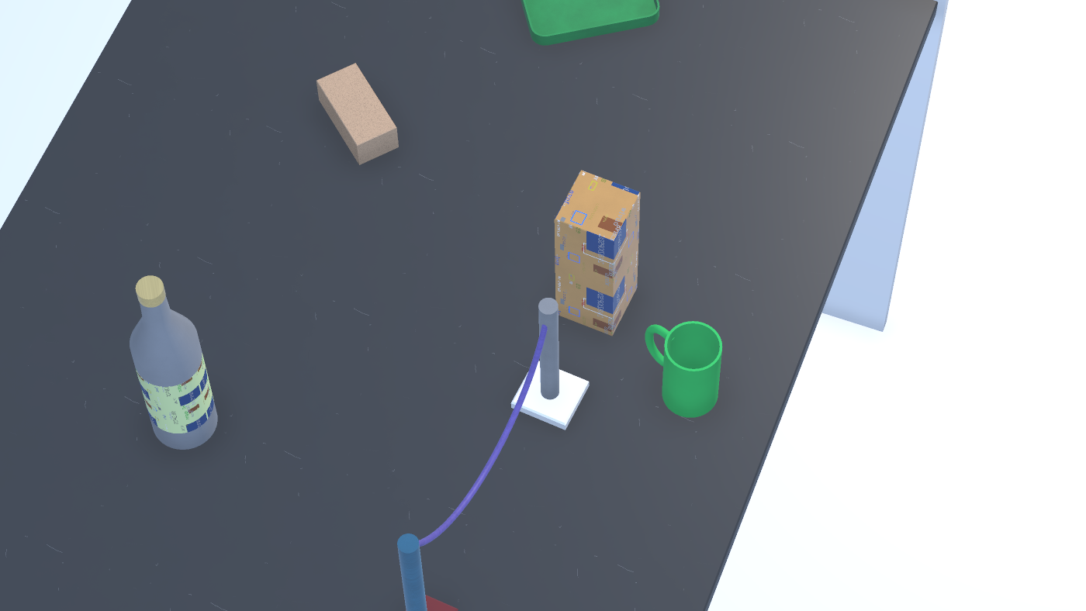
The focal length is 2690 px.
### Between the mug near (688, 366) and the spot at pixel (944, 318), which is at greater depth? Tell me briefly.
The spot at pixel (944, 318) is farther.

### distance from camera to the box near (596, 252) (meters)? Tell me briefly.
Close to 3.05 meters.

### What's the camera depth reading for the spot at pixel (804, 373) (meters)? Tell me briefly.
About 4.12 meters from the camera.

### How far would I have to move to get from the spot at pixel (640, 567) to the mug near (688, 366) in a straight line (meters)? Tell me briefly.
~0.26 meters

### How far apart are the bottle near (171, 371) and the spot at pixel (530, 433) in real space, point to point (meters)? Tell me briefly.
Estimated: 0.43 meters.

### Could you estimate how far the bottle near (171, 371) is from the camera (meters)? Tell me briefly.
Around 2.96 meters.

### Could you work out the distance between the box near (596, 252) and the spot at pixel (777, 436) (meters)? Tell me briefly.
About 1.09 meters apart.

